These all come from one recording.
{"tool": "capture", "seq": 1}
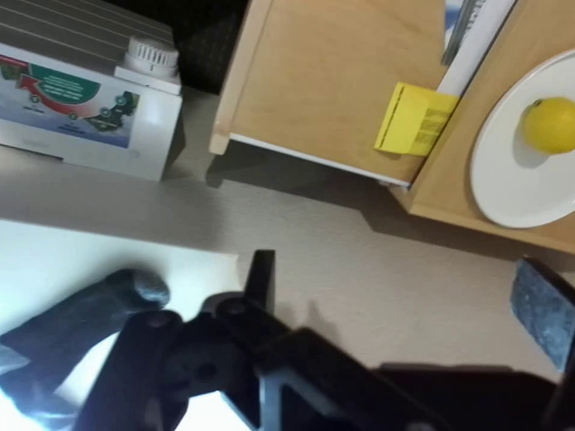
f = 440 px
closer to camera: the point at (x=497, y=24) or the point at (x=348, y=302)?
The point at (x=497, y=24)

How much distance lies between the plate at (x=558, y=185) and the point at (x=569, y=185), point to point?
2.0 cm

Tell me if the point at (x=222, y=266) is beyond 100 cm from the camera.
No

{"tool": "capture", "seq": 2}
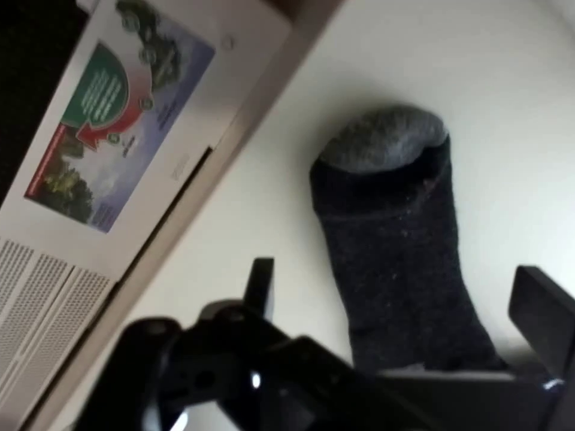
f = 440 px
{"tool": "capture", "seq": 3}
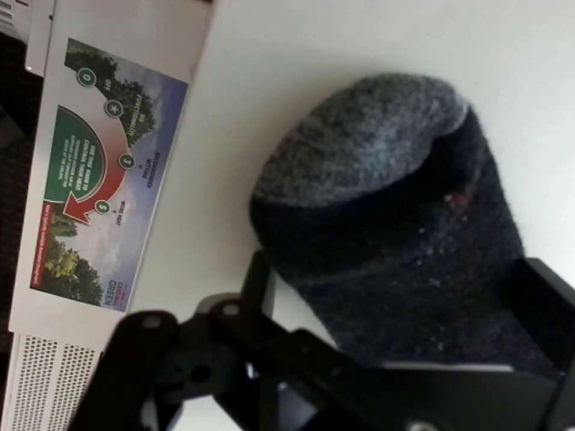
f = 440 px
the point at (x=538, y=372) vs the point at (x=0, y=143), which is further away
The point at (x=0, y=143)

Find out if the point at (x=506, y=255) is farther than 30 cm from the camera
No

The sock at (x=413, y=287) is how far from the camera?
13.5 cm

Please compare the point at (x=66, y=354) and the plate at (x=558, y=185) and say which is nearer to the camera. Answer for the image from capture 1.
The point at (x=66, y=354)

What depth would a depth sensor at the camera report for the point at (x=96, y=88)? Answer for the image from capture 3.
28.6 cm

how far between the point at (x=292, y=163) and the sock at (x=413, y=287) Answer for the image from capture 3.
5.8 cm

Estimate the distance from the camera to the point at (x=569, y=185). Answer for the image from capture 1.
63.5 cm

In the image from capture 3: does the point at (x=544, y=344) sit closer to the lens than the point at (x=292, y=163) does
No

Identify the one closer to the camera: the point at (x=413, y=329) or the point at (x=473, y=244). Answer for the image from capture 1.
The point at (x=413, y=329)

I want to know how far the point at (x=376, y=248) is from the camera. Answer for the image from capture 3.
12.1 cm

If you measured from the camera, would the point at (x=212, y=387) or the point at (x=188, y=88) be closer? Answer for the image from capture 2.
The point at (x=212, y=387)

